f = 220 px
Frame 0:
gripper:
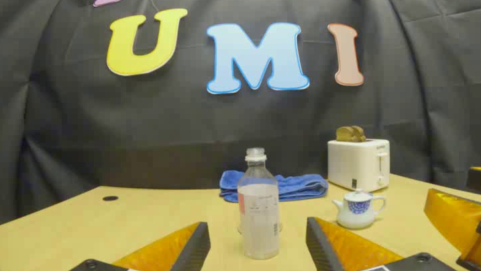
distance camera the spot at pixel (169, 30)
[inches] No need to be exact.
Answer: About 29 in.
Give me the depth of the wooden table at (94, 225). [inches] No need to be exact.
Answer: Looks like 16 in.
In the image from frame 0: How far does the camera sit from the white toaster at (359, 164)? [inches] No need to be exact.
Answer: I'd say 22 in.
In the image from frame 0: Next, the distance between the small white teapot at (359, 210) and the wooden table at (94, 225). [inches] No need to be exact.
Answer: About 25 in, straight-line.
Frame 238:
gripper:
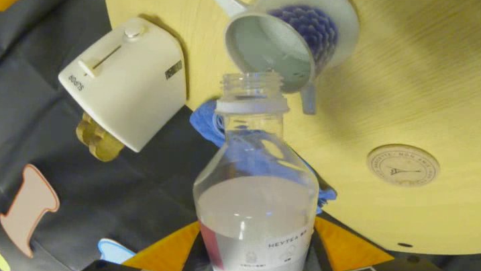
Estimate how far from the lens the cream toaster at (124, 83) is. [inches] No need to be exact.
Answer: Roughly 10 in.
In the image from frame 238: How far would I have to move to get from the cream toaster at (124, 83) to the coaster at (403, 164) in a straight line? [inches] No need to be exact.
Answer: They're about 15 in apart.
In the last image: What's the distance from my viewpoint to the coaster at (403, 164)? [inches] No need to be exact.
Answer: It's 8 in away.
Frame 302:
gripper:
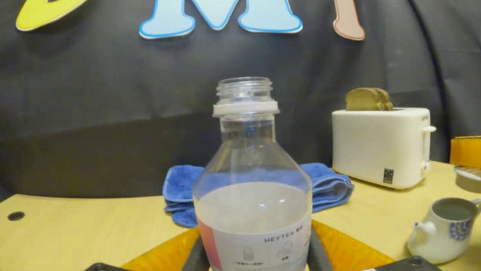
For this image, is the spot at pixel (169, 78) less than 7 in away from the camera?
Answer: No.
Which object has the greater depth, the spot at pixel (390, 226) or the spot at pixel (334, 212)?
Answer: the spot at pixel (334, 212)
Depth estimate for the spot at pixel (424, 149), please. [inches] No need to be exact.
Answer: Roughly 12 in from the viewpoint.
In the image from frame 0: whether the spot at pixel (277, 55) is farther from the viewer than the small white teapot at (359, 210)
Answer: Yes.
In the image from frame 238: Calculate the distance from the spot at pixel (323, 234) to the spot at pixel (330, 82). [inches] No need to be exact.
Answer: Around 6 in.
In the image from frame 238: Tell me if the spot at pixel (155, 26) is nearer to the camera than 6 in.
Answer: No.
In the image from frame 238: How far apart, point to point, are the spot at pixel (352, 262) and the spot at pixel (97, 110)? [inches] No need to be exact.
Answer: About 12 in apart.
